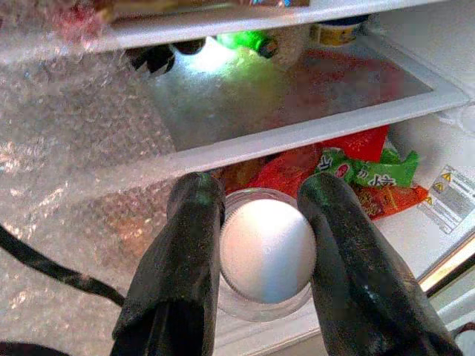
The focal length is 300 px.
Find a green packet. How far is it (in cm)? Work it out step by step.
Pixel: (390, 172)
Edge pixels: (316, 167), (415, 167)
Apparent size = 415 - 316 = 99 px
Real size ≈ 14.5 cm
Depth = focal length * real size / apparent size = 300 * 14.5 / 99 = 43.9 cm
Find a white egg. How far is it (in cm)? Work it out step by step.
Pixel: (268, 254)
Edge pixels: (267, 199), (267, 302)
Apparent size = 302 - 199 = 103 px
Real size ≈ 2.6 cm
Depth = focal length * real size / apparent size = 300 * 2.6 / 103 = 7.6 cm
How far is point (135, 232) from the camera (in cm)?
25.6
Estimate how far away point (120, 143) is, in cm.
21.1
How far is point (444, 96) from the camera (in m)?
0.41
